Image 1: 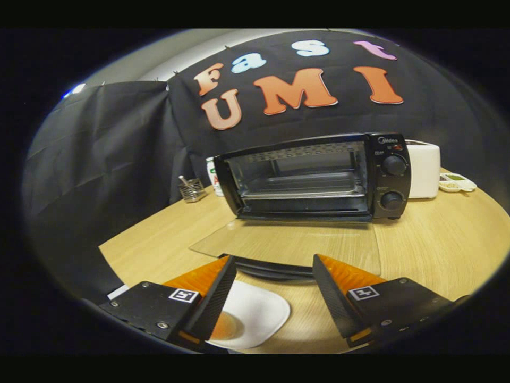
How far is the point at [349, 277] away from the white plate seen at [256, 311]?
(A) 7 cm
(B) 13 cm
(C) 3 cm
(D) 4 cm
(B) 13 cm
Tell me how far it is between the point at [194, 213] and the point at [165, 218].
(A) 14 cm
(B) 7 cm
(A) 14 cm
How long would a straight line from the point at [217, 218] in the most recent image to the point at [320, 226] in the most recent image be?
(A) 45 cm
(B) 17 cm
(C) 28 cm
(C) 28 cm
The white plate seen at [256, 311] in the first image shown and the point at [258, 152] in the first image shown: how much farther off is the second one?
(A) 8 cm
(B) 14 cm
(B) 14 cm
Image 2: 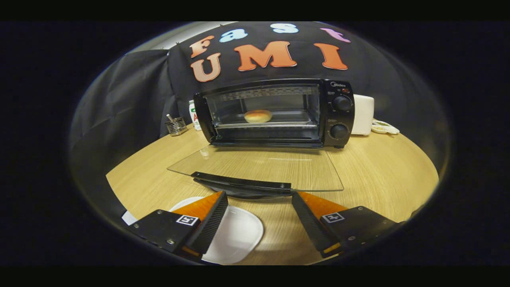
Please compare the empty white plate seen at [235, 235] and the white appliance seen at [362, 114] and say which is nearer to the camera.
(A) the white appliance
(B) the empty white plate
(B) the empty white plate
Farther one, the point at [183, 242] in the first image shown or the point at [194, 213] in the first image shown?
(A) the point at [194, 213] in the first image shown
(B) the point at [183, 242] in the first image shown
(A) the point at [194, 213] in the first image shown
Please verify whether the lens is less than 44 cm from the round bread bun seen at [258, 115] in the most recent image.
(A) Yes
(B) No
(A) Yes
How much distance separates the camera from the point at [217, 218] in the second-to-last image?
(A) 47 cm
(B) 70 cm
(A) 47 cm
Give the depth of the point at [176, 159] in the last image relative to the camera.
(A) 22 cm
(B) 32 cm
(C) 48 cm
(B) 32 cm
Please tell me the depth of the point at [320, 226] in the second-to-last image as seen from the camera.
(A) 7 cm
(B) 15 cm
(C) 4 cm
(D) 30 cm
(D) 30 cm
